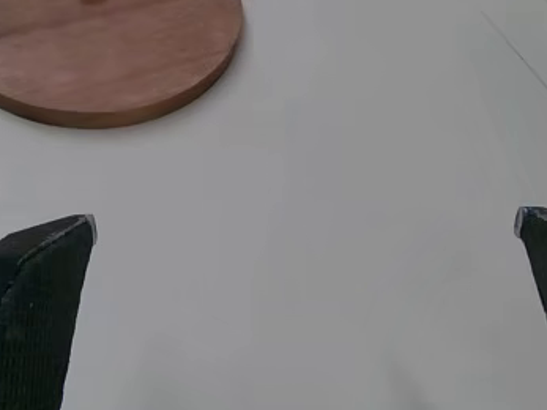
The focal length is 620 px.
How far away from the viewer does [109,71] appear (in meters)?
0.256

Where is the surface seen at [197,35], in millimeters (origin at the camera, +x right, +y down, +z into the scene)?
(-34, -77, 276)

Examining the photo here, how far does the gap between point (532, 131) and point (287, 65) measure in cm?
12.2

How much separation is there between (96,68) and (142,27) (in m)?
0.032

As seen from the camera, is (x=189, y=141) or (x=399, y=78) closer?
(x=189, y=141)

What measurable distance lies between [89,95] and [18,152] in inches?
1.42

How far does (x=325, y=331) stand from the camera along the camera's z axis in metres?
0.220

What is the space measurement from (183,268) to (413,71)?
0.513 feet

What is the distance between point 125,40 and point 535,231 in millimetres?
212

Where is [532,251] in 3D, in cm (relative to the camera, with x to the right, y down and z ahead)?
(4.1, 0.7, 10.1)

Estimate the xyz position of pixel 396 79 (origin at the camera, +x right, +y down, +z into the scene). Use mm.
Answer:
(59, -61, 299)

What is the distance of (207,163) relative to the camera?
0.830 ft

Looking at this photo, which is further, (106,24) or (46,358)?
(106,24)

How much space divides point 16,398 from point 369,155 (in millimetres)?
217

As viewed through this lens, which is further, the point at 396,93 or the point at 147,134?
the point at 396,93

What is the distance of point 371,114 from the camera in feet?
0.931

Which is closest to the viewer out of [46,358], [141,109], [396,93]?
[46,358]

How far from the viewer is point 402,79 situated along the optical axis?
301 mm

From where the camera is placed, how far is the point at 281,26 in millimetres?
303

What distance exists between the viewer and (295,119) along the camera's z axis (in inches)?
10.78

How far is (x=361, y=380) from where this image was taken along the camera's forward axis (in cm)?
21.3

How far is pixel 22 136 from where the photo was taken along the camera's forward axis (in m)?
0.243

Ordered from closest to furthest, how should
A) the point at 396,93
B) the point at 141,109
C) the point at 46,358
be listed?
the point at 46,358 < the point at 141,109 < the point at 396,93
